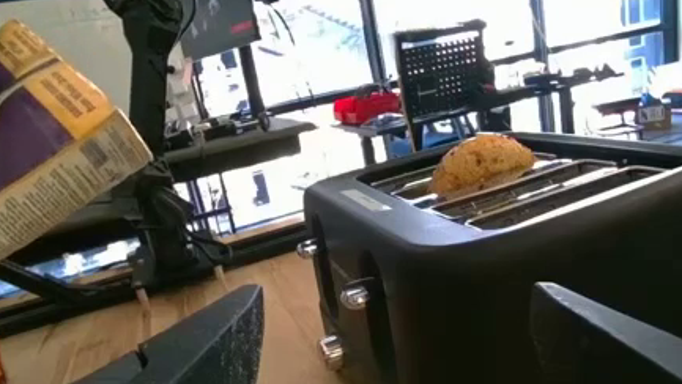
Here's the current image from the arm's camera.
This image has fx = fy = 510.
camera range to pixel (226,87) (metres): 2.86
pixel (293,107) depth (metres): 3.58
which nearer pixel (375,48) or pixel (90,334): pixel (90,334)
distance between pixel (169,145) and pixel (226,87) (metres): 1.84
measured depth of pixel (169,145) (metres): 1.11
